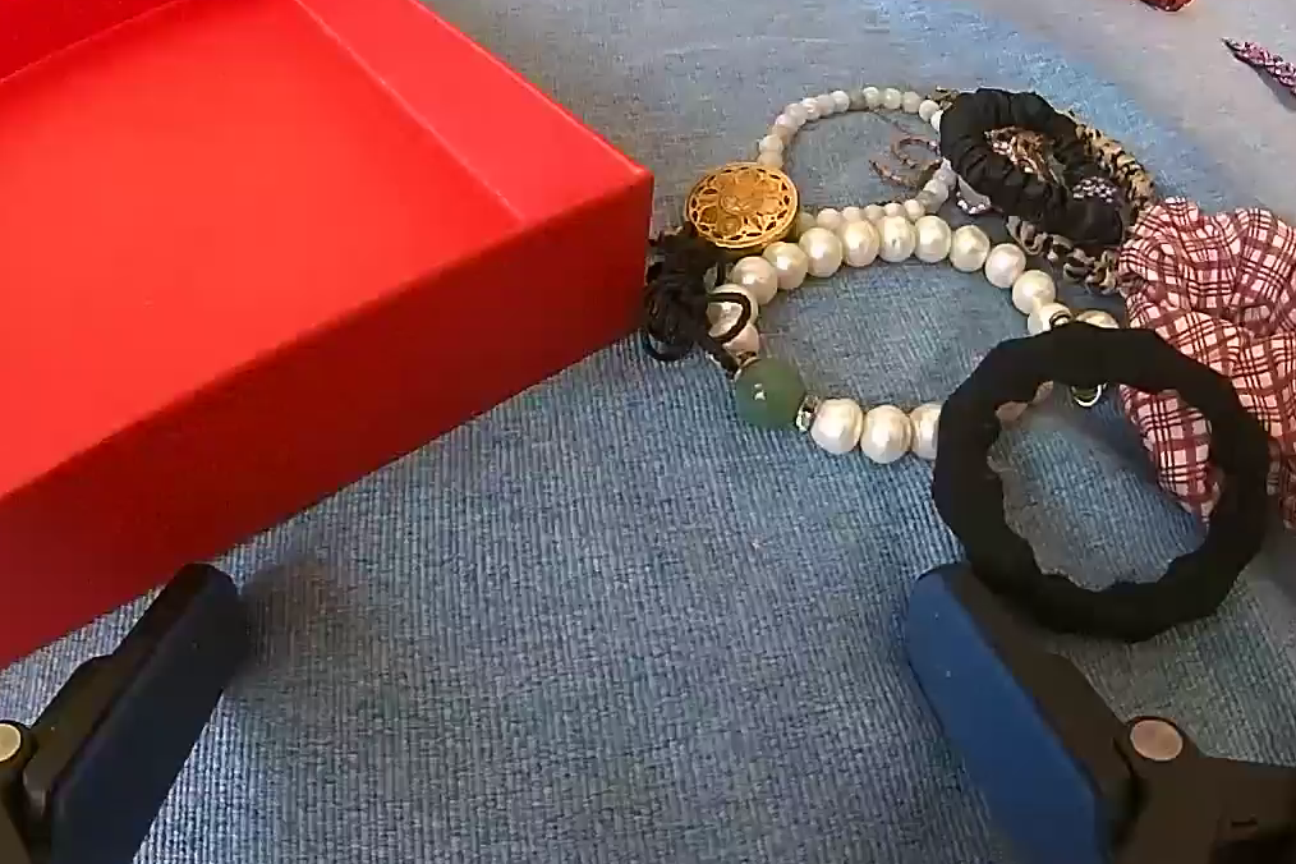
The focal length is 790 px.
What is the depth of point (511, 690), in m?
0.101
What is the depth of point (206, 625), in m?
0.094
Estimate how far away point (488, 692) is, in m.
0.101
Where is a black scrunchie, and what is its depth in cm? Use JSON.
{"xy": [1030, 168], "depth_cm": 15.1}
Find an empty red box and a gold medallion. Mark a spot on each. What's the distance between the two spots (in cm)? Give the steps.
Empty red box: pixel (97, 308), depth ≈ 14.9 cm
Gold medallion: pixel (741, 202), depth ≈ 16.1 cm
Offset across the image ≈ 14.1 cm
Depth offset = 16.1 - 14.9 = 1.2 cm
Distance = √(offset across the image² + depth offset²) = √(14.1² + 1.2²) = 14.2 cm
